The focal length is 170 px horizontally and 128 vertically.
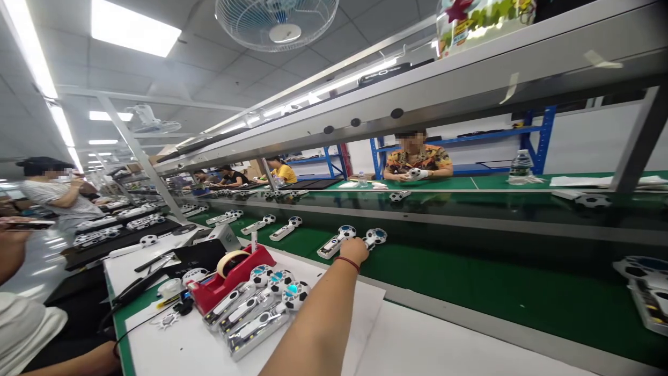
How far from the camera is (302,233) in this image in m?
0.73

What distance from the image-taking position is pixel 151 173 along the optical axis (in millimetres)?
1020

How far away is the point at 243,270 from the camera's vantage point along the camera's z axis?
425 mm

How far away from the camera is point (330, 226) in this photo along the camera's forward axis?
782 mm

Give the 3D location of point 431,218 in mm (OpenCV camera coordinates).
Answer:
(392, 161, 711)

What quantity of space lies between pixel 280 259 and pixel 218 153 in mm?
505

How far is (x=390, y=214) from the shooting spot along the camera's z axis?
30.28 inches

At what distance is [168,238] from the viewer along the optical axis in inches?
33.78

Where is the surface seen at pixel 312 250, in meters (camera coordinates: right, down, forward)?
(-0.075, 0.287, 0.580)

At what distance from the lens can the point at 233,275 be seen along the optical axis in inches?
16.05

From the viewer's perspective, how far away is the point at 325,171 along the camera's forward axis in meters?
5.25

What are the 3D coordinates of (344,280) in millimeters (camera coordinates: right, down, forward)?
(19, 214, 293)

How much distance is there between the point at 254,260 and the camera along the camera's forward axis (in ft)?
1.49
